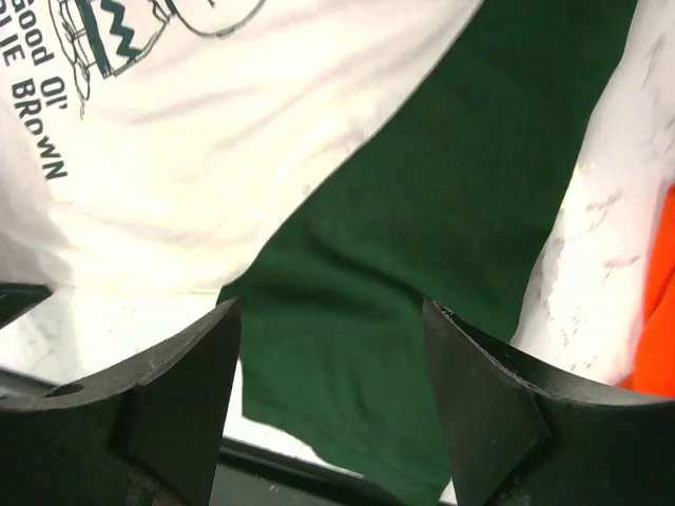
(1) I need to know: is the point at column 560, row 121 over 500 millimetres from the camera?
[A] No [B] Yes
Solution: A
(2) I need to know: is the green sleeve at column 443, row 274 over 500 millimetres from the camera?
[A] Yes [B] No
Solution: B
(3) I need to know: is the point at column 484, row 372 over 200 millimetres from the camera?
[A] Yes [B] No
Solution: B
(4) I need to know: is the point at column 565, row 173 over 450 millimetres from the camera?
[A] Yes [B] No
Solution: B
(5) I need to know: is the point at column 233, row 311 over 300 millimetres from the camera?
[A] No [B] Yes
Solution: A
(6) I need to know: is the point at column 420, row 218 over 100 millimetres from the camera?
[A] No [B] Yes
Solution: B
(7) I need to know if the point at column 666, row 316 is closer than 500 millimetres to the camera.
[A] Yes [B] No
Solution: A
